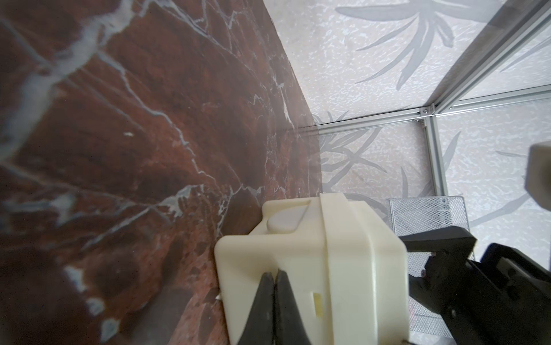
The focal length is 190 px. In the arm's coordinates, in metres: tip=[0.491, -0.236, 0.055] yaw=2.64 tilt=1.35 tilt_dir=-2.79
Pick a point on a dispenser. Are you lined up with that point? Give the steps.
Dispenser: pixel (310, 262)
Where the gripper would land if lowered vertically: (274, 281)
Gap right in the image ≈ 0.001 m
Gap up in the image ≈ 0.008 m
Image right, in the arm's axes = (cos(yaw), sin(yaw)) = (cos(2.64), sin(2.64)) = (-0.877, 0.481)
Image up, in the arm's axes = (-sin(yaw), cos(yaw)) = (-0.481, -0.877)
Move = gap right × image right + gap up × image up = 0.001 × (-0.877, 0.481) + 0.008 × (-0.481, -0.877) = (-0.005, -0.007) m
Target = tip + move = (0.491, -0.236) + (-0.005, -0.007) = (0.486, -0.243) m
Length of the move = √((-0.005)² + (-0.007)²) = 0.009 m
Lined up (within 0.02 m)? 0.009 < 0.02, so yes
